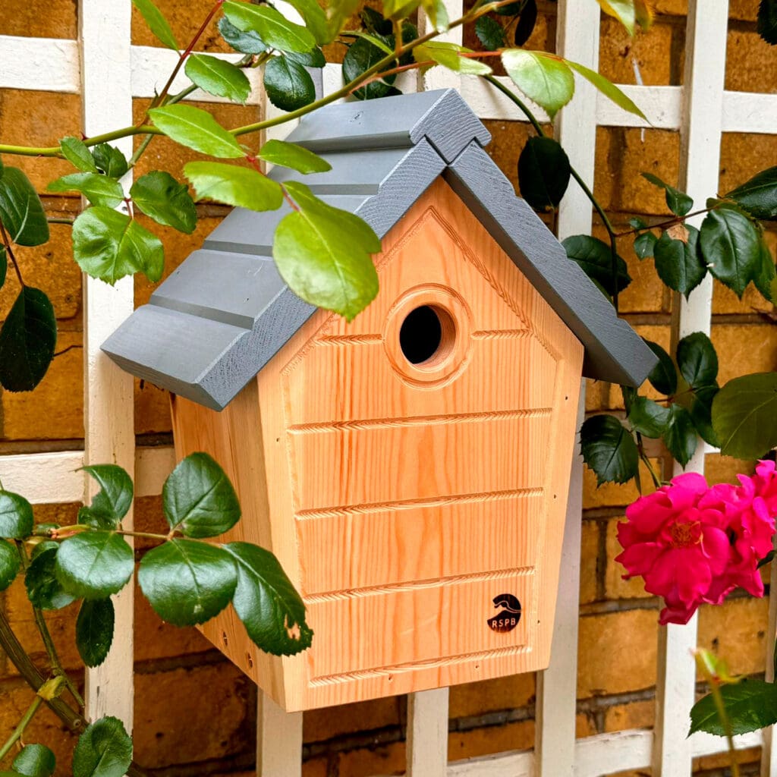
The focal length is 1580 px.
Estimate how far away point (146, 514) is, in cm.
90.5
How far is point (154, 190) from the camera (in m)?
0.738
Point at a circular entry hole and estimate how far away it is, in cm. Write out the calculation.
Position in the image: (426, 335)
Endpoints: (414, 363), (439, 308)
Span in pixels = √((439 - 414)² + (363 - 308)²) = 60 px
Real span ≈ 3.3 cm
Distance = focal length × real span / span in pixels = 1580 × 3.3 / 60 = 86.9 cm
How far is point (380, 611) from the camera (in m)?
0.774
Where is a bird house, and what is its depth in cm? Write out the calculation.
Position in the image: (392, 407)
Endpoints: (383, 99), (401, 691)
Span in pixels = √((401 - 383)² + (691 - 99)²) = 592 px
Real span ≈ 28.9 cm
Distance = focal length × real span / span in pixels = 1580 × 28.9 / 592 = 77.1 cm
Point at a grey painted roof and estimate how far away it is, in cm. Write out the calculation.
Position in the image: (370, 187)
Endpoints: (102, 346), (530, 209)
Span in pixels = √((530 - 102)² + (346 - 209)²) = 449 px
Real span ≈ 21.5 cm
Distance = focal length × real span / span in pixels = 1580 × 21.5 / 449 = 75.7 cm
